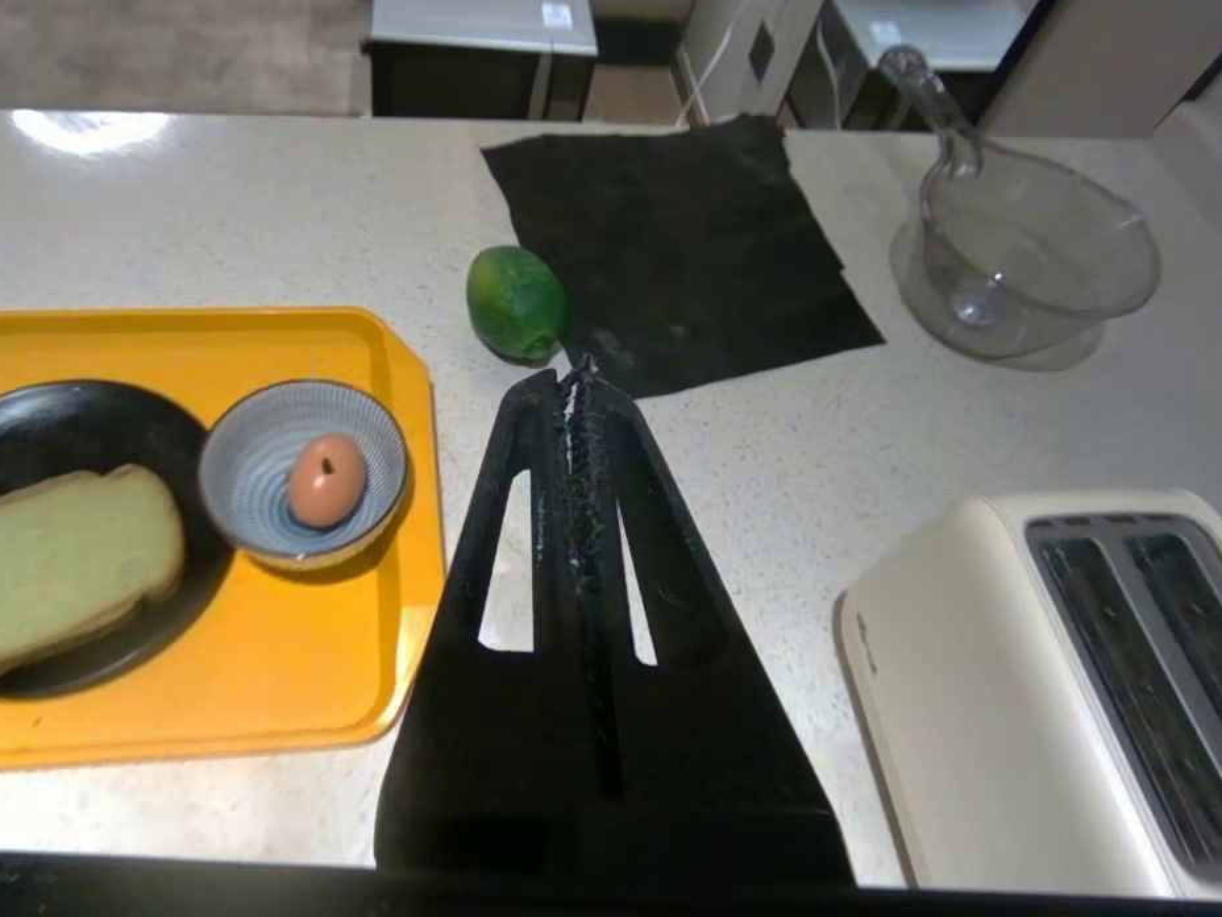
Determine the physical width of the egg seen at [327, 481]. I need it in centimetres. 4.1
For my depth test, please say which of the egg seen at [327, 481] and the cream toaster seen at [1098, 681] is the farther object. egg
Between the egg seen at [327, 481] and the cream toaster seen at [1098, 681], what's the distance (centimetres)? 36.9
